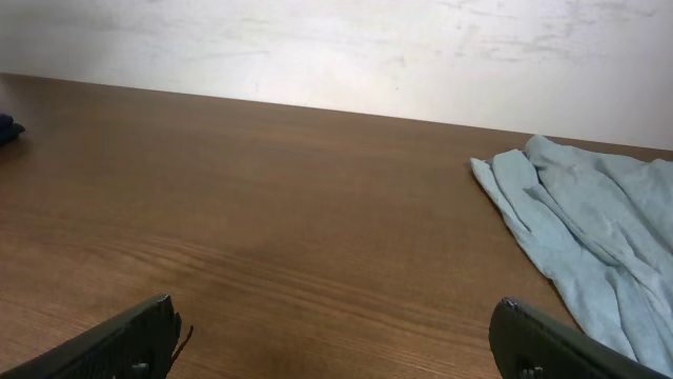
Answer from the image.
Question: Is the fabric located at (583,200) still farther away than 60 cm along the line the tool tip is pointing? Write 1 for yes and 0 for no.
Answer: 0

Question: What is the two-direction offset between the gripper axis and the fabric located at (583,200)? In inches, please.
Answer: 11.0 in right, 3.9 in down

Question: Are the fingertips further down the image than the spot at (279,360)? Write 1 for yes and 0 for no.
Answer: 0

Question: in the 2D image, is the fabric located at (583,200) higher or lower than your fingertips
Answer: higher

